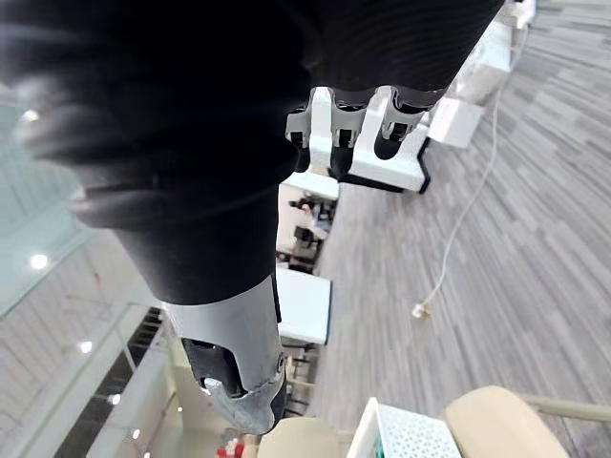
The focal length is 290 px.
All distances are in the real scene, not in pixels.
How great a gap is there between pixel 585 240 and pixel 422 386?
1014 mm

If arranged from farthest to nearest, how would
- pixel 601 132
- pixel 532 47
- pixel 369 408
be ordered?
pixel 532 47 → pixel 601 132 → pixel 369 408

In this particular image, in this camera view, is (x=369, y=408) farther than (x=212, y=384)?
Yes

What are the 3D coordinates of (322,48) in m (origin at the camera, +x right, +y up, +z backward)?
(0.005, 0.040, -0.059)

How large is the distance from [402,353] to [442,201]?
0.94 metres

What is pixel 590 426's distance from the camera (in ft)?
2.06

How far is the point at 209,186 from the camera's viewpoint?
0.162ft

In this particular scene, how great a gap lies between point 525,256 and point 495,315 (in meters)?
0.24

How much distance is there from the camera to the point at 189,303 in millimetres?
62

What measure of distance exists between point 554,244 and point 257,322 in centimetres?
112.7

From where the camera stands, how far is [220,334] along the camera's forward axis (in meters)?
0.07

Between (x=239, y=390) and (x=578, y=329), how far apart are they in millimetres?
1027

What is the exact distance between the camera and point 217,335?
6.6cm

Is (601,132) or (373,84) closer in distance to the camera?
(373,84)

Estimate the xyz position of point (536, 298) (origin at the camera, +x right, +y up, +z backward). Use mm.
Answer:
(743, -183, -897)

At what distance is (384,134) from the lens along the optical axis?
0.521ft

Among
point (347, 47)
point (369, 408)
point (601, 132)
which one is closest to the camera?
point (347, 47)

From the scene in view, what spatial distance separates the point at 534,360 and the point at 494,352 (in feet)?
0.57

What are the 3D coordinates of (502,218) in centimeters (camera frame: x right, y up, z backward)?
(79.5, 8.6, -112.2)

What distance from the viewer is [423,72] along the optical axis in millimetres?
77

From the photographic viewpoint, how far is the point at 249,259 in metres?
0.06

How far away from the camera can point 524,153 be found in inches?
42.14
